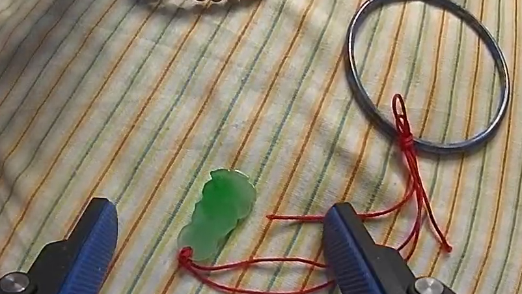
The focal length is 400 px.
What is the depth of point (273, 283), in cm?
10.9
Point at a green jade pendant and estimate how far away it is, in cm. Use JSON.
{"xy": [228, 195], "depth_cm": 12.1}
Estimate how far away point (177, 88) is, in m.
0.140
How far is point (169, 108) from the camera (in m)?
0.137
